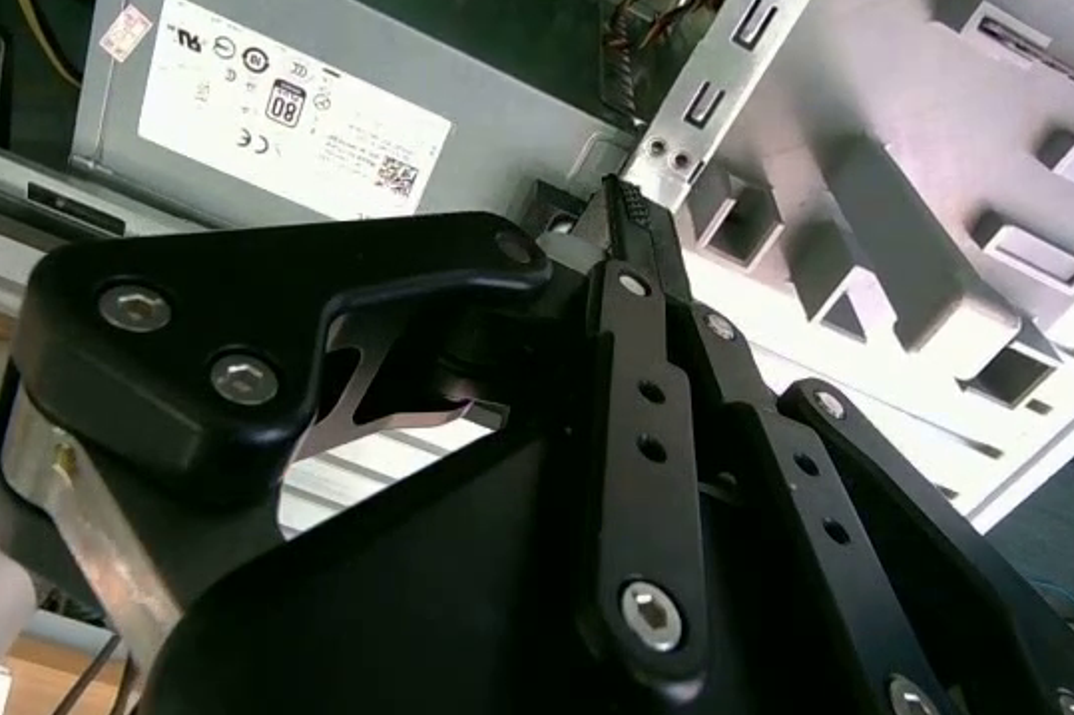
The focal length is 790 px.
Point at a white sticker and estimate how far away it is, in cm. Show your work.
Position in the image: (240, 104)
Opposite edges: (151, 63), (422, 184)
Span in pixels = √((422 − 151)² + (184 − 63)²) = 297 px
Physical span ≈ 7.6 cm
Distance = focal length × physical span / span in pixels = 790 × 7.6 / 297 = 20.2 cm
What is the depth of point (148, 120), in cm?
21.3
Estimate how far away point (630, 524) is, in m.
0.073
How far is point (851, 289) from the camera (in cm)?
40.8
